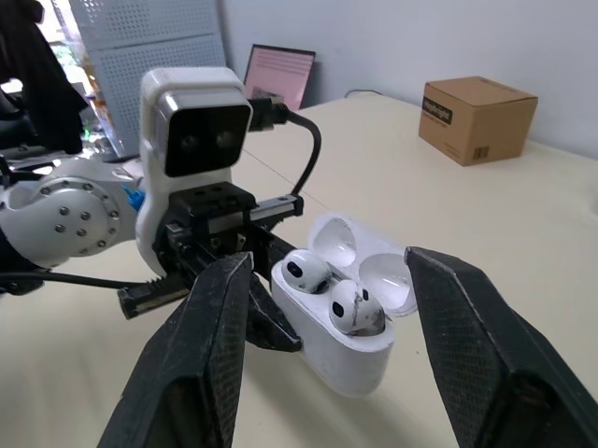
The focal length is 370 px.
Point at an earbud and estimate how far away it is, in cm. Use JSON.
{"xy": [356, 312], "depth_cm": 11.3}
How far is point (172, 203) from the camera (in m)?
0.194
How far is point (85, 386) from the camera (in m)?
0.280
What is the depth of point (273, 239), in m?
0.193
